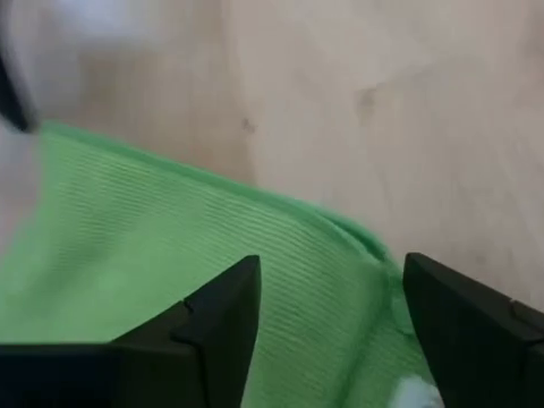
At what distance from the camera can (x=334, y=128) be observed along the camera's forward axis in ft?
0.480

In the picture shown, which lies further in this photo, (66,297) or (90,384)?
(66,297)

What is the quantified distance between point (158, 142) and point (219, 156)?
0.128ft

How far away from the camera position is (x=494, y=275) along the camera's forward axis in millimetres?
107

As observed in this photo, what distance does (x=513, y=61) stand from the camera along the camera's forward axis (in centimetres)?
12.4

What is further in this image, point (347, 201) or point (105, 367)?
point (347, 201)

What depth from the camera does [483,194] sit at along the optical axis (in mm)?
115

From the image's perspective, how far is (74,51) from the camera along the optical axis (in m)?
0.244

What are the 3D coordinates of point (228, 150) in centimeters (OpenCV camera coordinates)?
(-1.9, -2.4, 16.6)

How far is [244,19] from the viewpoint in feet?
0.615

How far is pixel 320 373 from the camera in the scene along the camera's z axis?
0.387 feet

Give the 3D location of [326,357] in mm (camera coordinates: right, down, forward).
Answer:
(18, 50, 118)

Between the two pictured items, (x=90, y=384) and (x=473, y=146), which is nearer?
(x=90, y=384)

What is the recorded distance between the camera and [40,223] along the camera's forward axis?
7.67 inches

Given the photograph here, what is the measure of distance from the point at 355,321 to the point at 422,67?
3.85 inches

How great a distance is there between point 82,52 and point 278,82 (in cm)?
14.9

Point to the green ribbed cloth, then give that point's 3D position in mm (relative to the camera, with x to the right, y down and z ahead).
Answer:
[183, 282], at (-35, 32, 150)

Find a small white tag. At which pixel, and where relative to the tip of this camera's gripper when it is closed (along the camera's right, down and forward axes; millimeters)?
(417, 390), offset (26, 36, -2)

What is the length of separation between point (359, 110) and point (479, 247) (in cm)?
6.8
